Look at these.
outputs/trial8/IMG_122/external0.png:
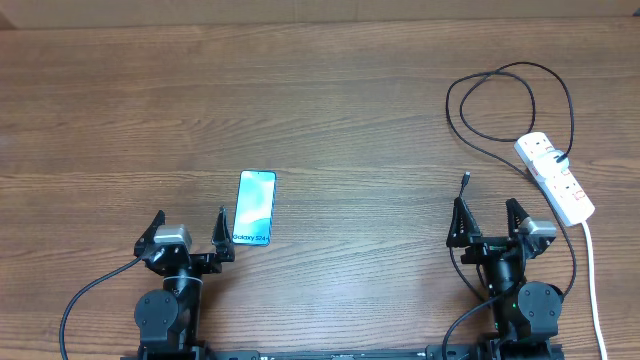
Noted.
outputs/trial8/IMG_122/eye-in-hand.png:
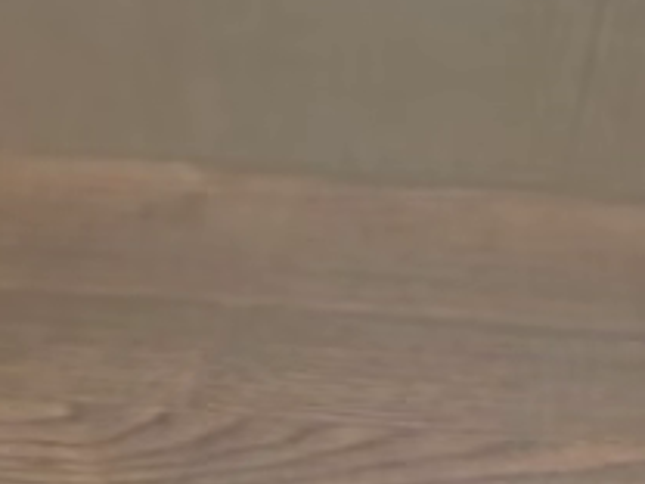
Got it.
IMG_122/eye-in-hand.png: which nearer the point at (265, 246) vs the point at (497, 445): The point at (497, 445)
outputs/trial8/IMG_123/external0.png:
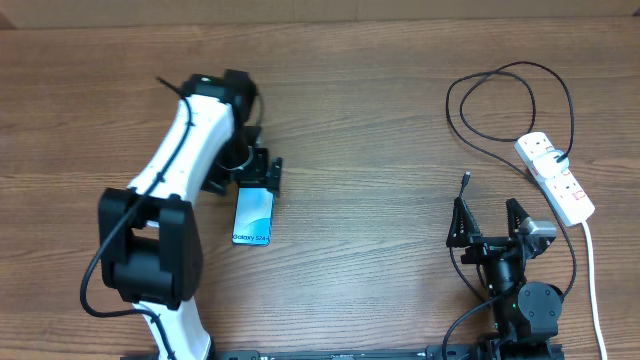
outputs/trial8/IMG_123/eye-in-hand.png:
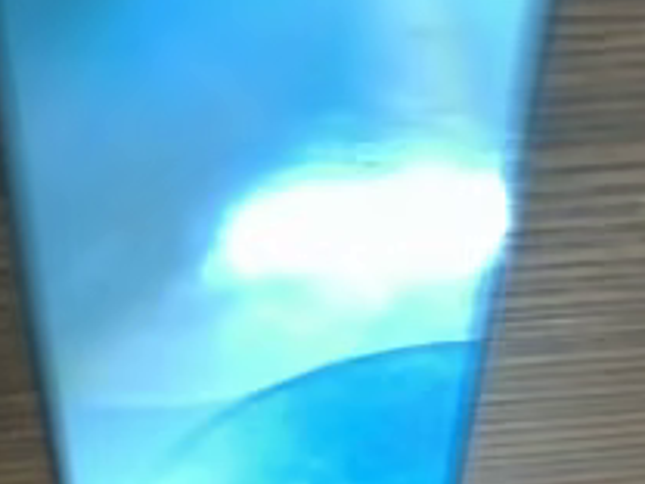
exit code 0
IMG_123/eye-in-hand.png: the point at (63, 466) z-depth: 0.182m
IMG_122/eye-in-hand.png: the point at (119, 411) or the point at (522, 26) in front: The point at (119, 411)
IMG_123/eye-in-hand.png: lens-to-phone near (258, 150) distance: 0.146m
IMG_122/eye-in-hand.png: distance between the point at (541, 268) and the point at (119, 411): 0.248m
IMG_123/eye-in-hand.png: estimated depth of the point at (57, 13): 0.133m
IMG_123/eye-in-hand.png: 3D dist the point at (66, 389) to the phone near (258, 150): 0.057m
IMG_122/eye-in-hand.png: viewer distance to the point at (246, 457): 0.377m
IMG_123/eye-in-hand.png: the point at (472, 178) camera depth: 0.152m
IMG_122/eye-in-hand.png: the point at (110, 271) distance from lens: 0.494m
